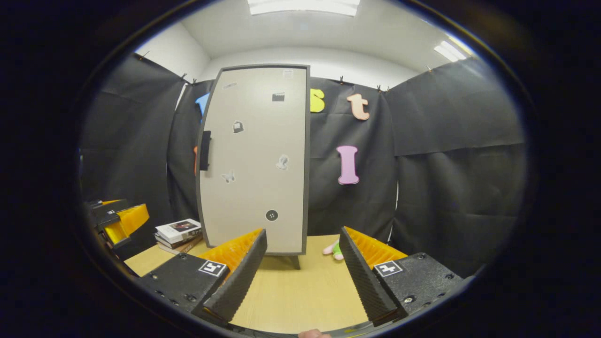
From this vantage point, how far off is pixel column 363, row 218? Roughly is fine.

121 centimeters.

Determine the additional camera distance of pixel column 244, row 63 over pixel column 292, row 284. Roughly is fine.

69 centimeters.

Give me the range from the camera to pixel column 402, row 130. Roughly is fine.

113 centimeters.

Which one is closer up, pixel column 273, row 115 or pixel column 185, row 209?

Pixel column 273, row 115.

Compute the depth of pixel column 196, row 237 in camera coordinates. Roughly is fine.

59 centimeters.

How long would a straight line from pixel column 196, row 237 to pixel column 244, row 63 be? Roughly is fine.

181 centimeters.

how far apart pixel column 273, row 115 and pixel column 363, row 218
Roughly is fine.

120 centimeters.

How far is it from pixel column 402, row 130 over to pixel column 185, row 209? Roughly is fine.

204 centimeters.

